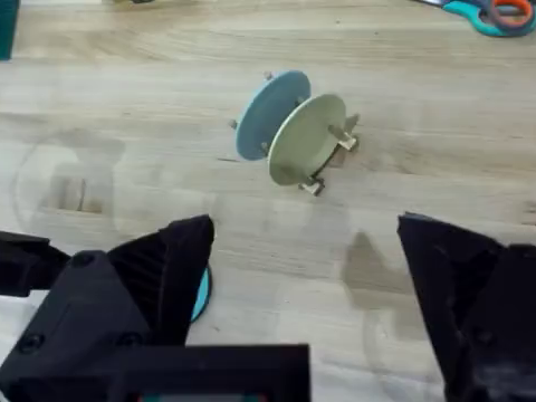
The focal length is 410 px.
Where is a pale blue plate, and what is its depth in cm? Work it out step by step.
Location: (266, 112)
Edge pixels: (238, 153), (298, 71)
Size in the image = √((298 - 238)² + (153 - 71)²) = 102 px
True size ≈ 10.6 cm
Depth = focal length × true size / size in the image = 410 × 10.6 / 102 = 42.6 cm
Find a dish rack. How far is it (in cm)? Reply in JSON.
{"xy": [321, 168], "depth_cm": 49.2}
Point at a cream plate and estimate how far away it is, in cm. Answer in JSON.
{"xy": [304, 139], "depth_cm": 43.5}
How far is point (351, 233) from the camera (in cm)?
48.0
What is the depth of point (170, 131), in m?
0.561
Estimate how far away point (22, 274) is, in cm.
37.2
